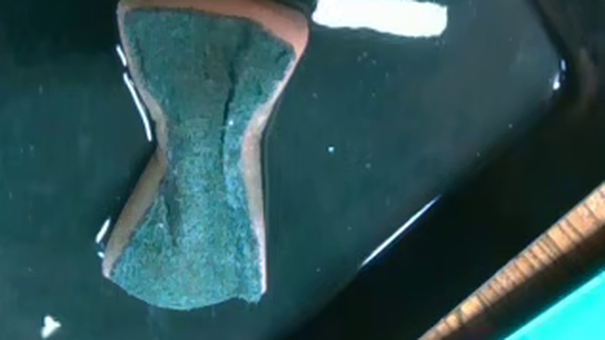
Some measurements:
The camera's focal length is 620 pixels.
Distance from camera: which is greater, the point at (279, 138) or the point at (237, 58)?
It would be the point at (279, 138).
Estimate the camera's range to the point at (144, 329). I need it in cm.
Maybe 22.8 cm.
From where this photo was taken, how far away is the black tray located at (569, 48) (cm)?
It's about 21.2 cm away.
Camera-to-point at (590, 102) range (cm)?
The depth is 21.2 cm.
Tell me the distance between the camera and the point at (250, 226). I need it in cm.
It's about 18.8 cm away.
